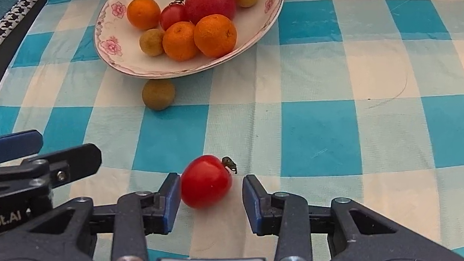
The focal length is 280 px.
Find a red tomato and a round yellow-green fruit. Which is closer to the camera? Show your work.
Red tomato: pixel (206, 182), depth ≈ 14.5 cm
Round yellow-green fruit: pixel (158, 94), depth ≈ 21.8 cm
Depths: 14.5 < 21.8
Closer: red tomato
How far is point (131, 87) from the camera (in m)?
0.25
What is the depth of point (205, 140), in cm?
20.7
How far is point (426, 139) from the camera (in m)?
0.15
